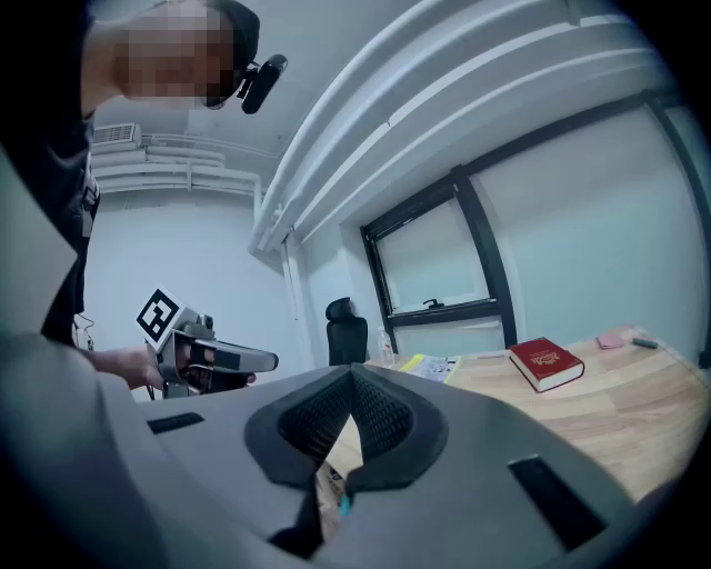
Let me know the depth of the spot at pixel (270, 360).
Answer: Around 18.8 cm.
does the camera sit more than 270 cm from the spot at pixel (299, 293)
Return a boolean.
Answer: False
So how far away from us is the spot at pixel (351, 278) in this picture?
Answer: Around 134.8 cm.
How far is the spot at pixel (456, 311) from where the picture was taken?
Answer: Around 103.0 cm.
